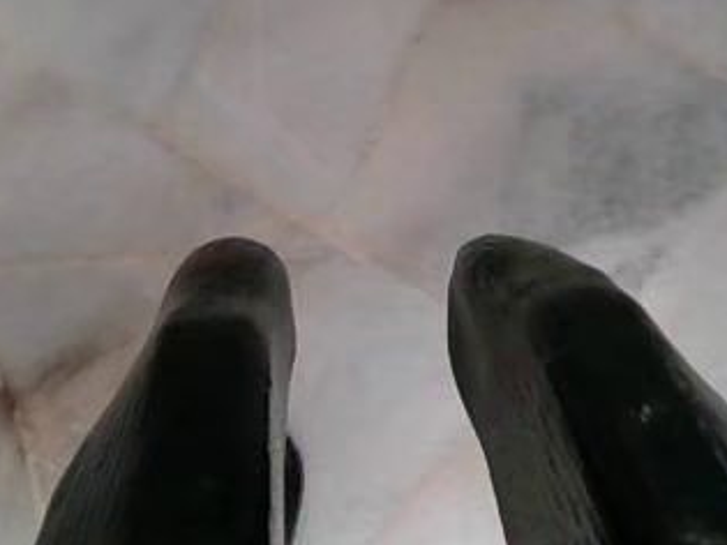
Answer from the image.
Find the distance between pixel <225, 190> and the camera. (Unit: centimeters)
about 67.9 centimeters
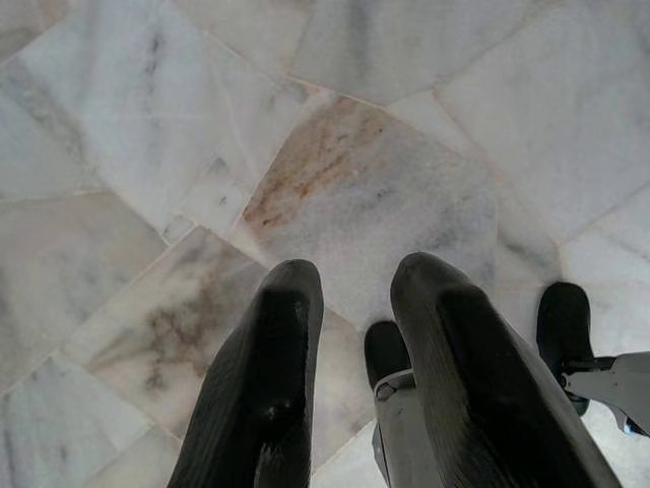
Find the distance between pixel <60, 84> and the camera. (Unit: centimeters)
about 74.6 centimeters
